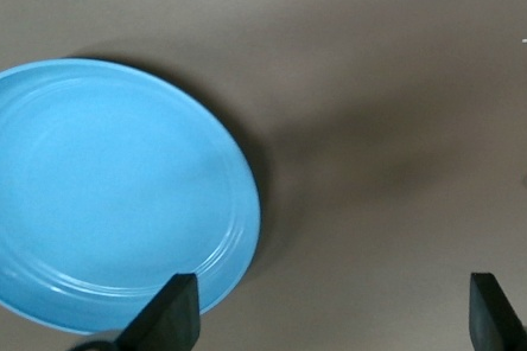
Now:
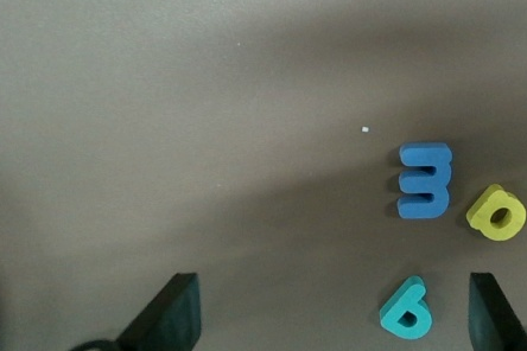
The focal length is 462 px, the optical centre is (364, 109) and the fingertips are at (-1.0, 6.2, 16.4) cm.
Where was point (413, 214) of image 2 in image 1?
out of view
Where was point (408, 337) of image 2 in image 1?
out of view
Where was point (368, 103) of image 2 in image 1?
out of view
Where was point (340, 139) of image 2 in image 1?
[506, 48]
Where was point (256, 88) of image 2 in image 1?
[443, 14]
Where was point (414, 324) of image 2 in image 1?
out of view
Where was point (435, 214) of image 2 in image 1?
out of view
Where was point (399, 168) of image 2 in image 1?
out of view
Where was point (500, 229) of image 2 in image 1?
out of view
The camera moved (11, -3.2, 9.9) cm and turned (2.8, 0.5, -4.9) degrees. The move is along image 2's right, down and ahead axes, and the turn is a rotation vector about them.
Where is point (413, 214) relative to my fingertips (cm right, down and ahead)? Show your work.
Same point in image 1: out of view, so can't triangulate
Depth by eye ≈ 22.0 cm
Right of the camera = (x − centre x) × depth ÷ focal length = (413 − 364) × 22.0 ÷ 462 = 2.3 cm
Down from the camera = (y − centre y) × depth ÷ focal length = (214 − 109) × 22.0 ÷ 462 = 5.0 cm
From the fingertips = (right, down, depth) − fingertips = (2.3, 5.0, 22.0) − (-1.0, 6.2, 16.4) = (3.3, -1.2, 5.6) cm
Between the fingers? no
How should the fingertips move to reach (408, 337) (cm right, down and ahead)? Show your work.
Same point in image 1: out of view, so can't triangulate
Depth by eye ≈ 23.9 cm
Right of the camera = (x − centre x) × depth ÷ focal length = (408 − 364) × 23.9 ÷ 462 = 2.3 cm
Down from the camera = (y − centre y) × depth ÷ focal length = (337 − 109) × 23.9 ÷ 462 = 11.8 cm
From the fingertips = (right, down, depth) − fingertips = (2.3, 11.8, 23.9) − (-1.0, 6.2, 16.4) = (3.3, 5.6, 7.5) cm
Between the fingers? no
